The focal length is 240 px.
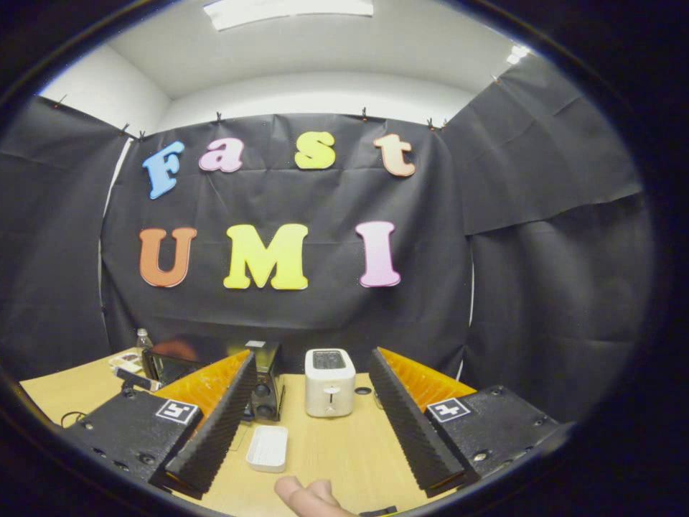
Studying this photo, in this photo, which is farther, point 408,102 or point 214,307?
point 408,102

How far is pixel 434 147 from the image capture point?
1.057m

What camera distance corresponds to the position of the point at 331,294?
90.2cm

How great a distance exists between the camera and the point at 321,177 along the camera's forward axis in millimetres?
986

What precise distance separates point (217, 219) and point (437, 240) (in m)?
0.990

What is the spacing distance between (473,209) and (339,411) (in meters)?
1.036

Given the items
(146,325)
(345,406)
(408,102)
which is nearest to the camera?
(345,406)

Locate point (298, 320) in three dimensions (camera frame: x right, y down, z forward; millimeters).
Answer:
(-177, 279, 870)

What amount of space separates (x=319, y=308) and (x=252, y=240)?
0.421 meters

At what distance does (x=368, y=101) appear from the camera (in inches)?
45.84

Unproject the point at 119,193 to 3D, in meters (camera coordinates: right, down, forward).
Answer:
(-1.256, -0.450, 0.791)

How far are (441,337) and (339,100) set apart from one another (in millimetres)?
1602

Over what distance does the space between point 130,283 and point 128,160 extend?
0.895 metres

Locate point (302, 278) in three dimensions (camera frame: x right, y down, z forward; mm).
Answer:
(-165, 93, 904)

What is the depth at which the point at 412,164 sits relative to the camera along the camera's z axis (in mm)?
1033

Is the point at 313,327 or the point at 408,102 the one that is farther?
the point at 408,102

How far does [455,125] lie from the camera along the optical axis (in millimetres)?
954

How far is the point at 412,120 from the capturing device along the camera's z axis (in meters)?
1.132

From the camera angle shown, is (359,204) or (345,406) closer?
(345,406)

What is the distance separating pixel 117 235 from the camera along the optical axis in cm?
76.4

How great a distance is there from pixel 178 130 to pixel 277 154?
0.718 m

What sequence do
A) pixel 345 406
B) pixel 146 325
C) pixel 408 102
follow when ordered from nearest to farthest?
pixel 345 406, pixel 146 325, pixel 408 102

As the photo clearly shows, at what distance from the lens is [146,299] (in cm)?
76.1
